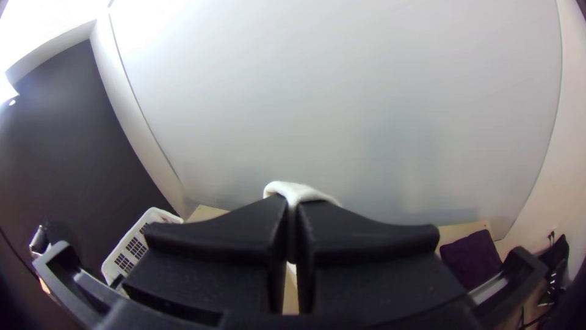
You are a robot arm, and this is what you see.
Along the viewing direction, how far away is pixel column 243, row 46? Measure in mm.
Roughly 557 mm from the viewpoint.
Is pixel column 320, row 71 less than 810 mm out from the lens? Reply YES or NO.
YES
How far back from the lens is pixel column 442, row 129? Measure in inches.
About 18.4 in.
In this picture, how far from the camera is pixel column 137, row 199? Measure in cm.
About 136.5 cm.
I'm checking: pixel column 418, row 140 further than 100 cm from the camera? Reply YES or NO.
NO
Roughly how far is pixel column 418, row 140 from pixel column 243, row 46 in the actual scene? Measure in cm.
approx 56.9 cm
